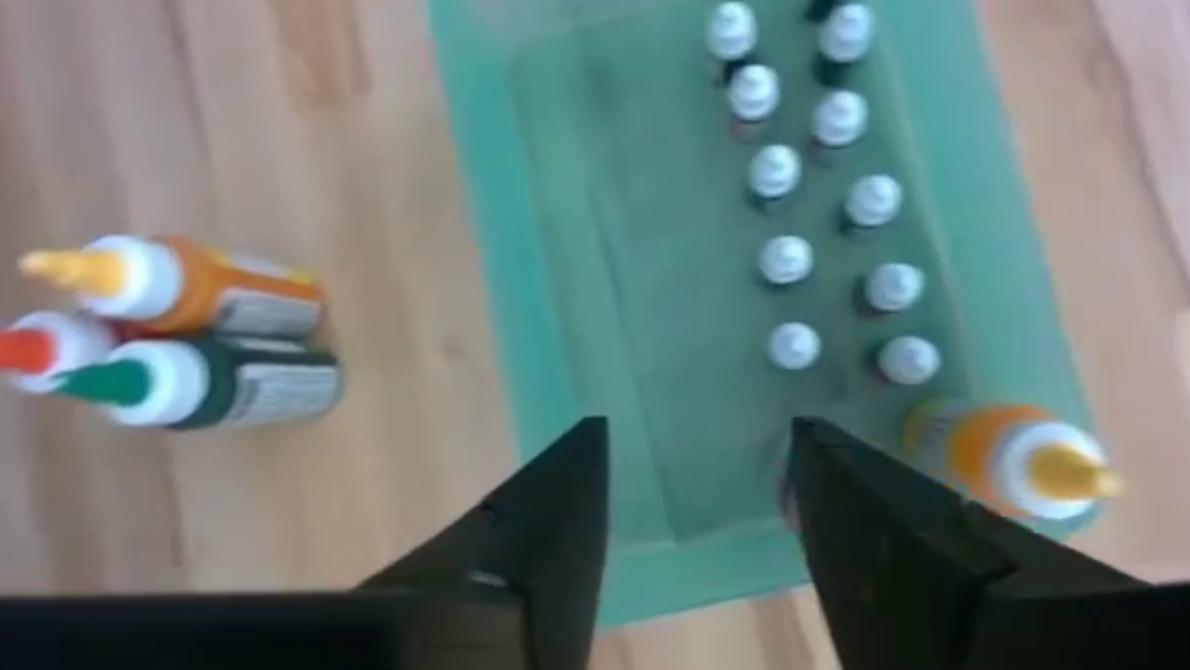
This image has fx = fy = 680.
### check: width of the yellow-orange bottle at (166,283) < 2cm? True or false?
false

### What would a ruler say the yellow-orange bottle at (166,283) is, lengthwise?
10cm

